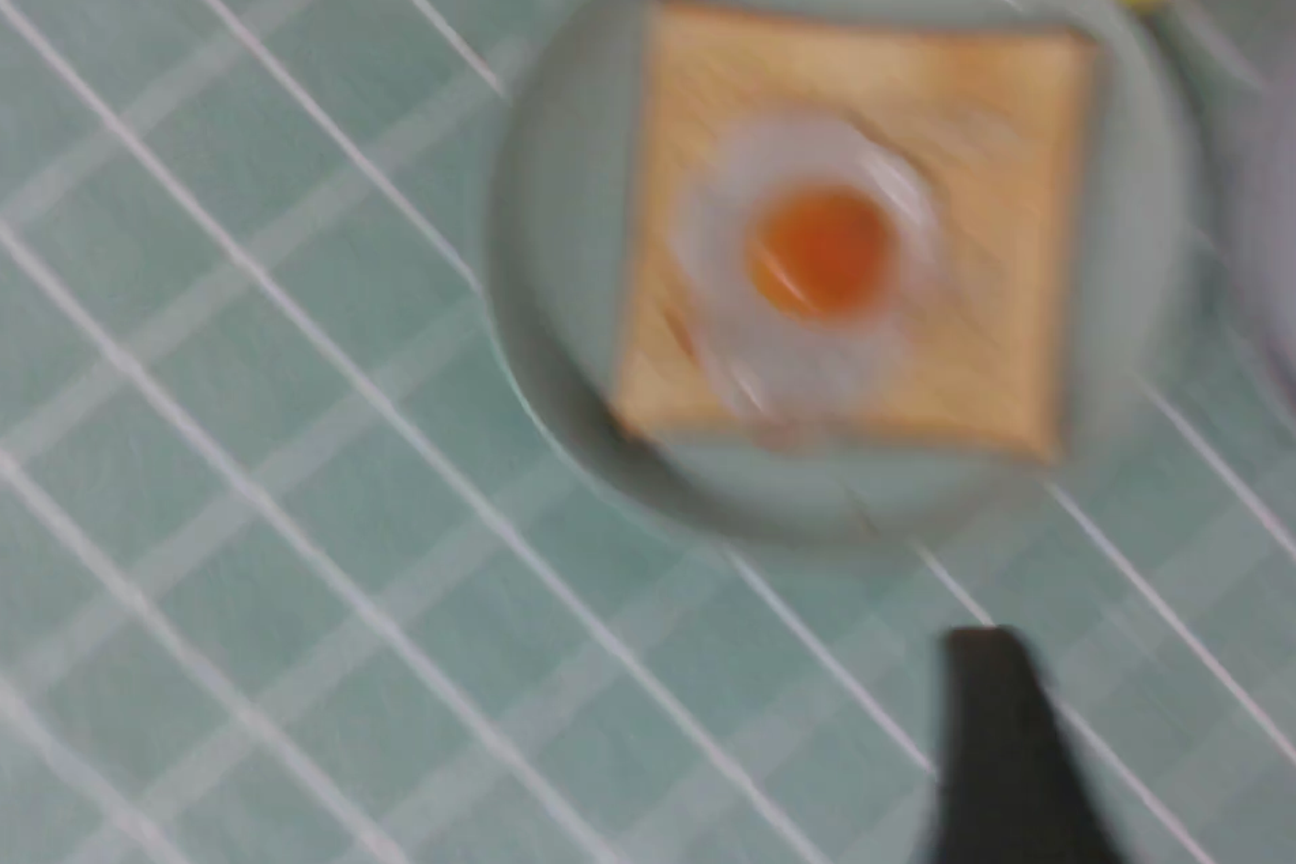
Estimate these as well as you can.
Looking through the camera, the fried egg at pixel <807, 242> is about 319mm away.
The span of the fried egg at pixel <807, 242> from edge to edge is 64mm.
